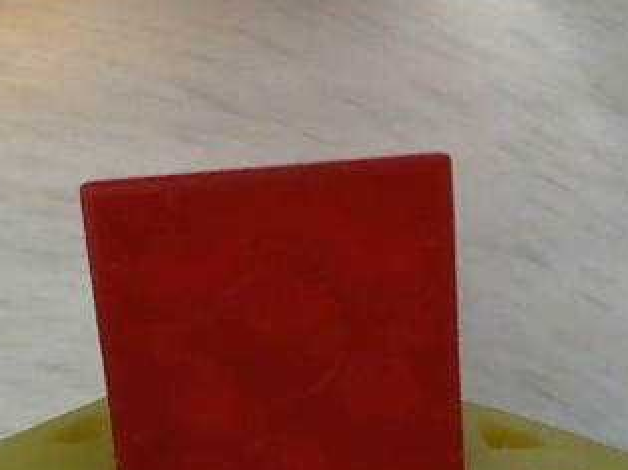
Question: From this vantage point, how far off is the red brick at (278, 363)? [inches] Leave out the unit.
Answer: 3

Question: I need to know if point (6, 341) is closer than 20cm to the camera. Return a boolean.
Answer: false

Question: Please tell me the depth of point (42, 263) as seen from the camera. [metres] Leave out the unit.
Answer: 0.25

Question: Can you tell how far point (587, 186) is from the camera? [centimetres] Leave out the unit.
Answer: 23

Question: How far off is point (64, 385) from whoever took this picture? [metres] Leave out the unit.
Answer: 0.25

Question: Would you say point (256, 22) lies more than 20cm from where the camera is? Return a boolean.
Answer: true

